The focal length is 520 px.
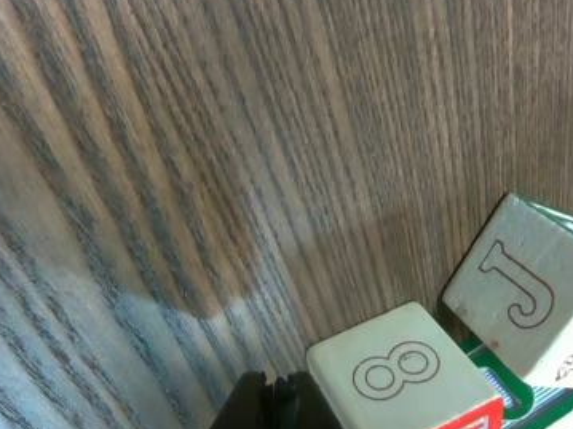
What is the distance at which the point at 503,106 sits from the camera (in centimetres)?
10.3

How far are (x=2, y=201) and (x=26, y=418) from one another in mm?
47

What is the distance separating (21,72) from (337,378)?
0.08 metres

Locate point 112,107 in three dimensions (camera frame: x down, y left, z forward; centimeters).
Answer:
(-1.6, 2.5, 7.5)

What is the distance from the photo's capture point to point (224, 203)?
90mm

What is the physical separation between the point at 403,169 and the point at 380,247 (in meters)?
0.02

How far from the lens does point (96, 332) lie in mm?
94

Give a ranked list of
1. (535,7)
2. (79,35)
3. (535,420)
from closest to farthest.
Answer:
(79,35) < (535,7) < (535,420)

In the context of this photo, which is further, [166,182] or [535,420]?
[535,420]

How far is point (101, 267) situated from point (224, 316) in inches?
1.07

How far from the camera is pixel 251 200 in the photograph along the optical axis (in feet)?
0.30

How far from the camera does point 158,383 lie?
10.6 cm

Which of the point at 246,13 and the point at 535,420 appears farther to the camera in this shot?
the point at 535,420

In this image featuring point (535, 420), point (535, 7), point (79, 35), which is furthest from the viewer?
point (535, 420)

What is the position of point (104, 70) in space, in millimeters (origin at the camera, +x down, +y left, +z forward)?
(-20, 25, 72)

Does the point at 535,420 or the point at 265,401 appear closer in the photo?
the point at 265,401

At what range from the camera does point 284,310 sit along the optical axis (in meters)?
0.11

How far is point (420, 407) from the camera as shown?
100 millimetres

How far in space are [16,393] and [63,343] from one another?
13mm

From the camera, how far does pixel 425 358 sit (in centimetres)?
10.8

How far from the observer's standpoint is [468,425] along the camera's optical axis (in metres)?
0.10

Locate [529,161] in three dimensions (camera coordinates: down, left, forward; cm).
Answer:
(-1.2, -5.3, 11.4)
